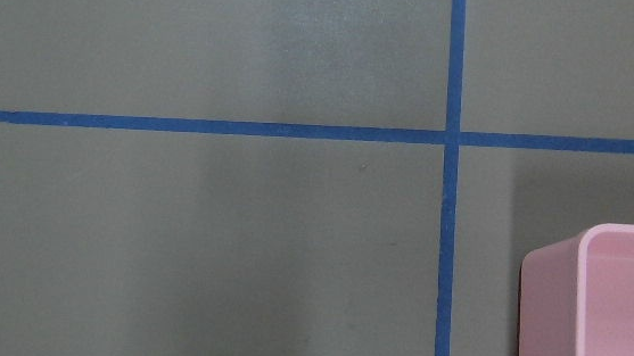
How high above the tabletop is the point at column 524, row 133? Its height is 0mm.
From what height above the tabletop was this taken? It's 382mm up.
